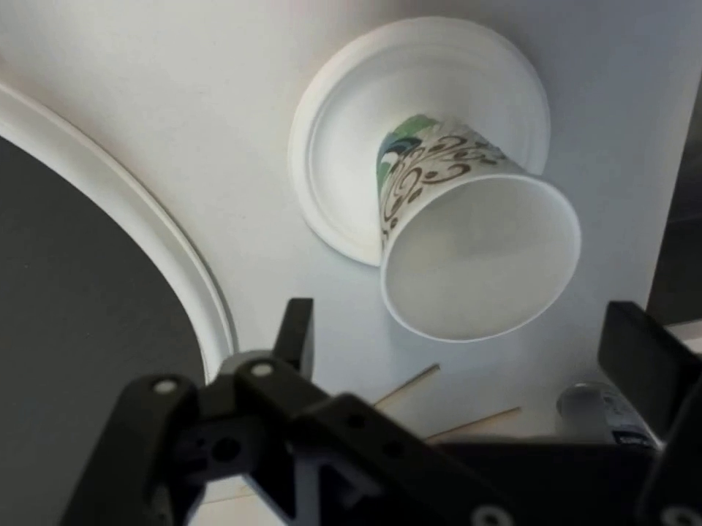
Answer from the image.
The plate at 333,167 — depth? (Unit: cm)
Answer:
31.6 cm.
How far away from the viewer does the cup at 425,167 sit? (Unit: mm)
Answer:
231 mm.
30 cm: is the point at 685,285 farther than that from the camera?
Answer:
Yes.
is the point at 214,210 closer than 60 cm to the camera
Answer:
Yes.
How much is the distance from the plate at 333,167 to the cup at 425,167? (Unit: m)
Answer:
0.097 m.
